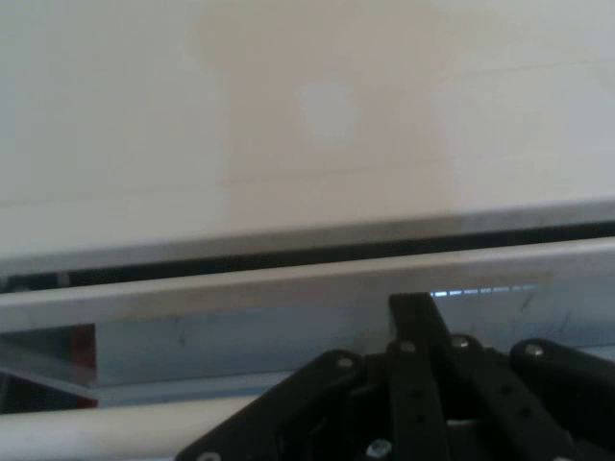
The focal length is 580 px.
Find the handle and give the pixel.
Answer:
(96, 427)

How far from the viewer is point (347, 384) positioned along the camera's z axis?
0.409 feet
